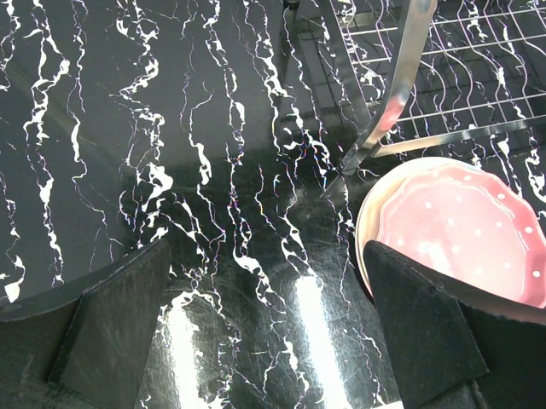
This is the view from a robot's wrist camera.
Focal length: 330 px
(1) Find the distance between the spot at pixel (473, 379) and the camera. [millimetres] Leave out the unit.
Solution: 73
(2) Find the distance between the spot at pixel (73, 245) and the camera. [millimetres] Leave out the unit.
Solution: 357
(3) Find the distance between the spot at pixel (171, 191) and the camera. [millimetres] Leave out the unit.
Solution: 382
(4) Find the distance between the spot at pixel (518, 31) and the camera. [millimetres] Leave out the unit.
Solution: 485
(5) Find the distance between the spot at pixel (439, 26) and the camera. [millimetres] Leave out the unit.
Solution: 476
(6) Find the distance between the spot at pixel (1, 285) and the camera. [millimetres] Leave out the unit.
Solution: 341
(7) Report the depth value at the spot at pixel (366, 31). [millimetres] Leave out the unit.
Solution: 460
